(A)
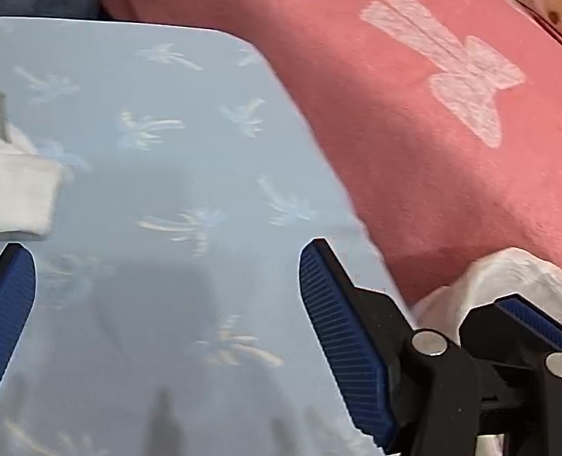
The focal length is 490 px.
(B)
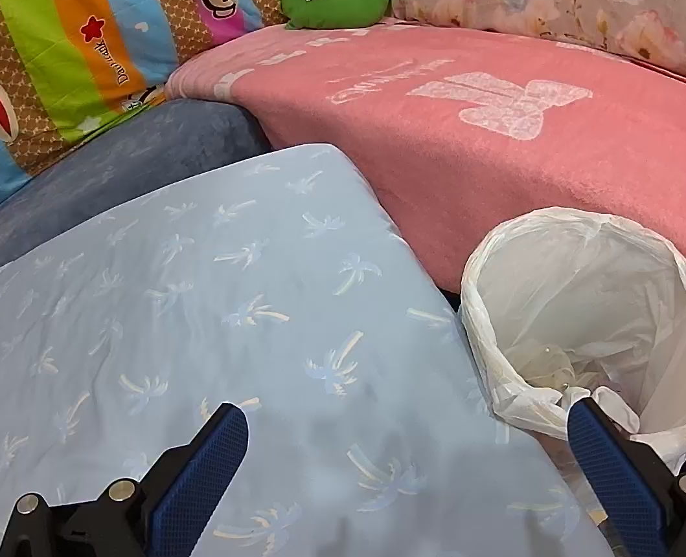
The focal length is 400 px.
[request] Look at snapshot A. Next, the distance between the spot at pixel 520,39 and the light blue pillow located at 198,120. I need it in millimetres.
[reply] about 658 millimetres
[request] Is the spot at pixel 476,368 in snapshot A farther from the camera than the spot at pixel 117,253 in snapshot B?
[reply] no
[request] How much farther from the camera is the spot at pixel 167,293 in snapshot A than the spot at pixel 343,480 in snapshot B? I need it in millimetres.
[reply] 64 millimetres
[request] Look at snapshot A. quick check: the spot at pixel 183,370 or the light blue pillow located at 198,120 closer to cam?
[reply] the spot at pixel 183,370
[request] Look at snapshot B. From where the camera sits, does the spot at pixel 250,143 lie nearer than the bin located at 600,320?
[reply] no
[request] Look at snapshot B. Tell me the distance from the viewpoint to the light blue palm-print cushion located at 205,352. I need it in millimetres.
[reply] about 309 millimetres
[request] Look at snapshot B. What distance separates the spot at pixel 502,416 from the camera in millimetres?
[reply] about 221 millimetres
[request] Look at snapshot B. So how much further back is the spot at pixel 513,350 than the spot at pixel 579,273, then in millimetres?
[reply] about 74 millimetres
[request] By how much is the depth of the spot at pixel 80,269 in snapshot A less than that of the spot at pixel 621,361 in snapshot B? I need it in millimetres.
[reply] 111 millimetres
